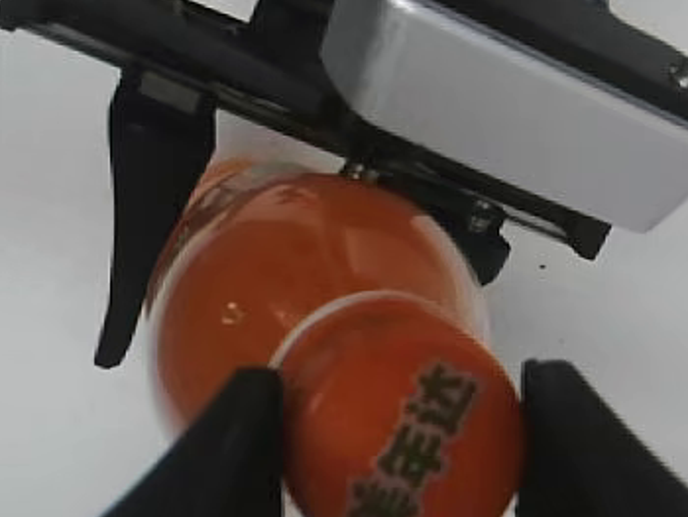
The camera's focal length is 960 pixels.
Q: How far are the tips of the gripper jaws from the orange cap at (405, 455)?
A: 0.4 inches.
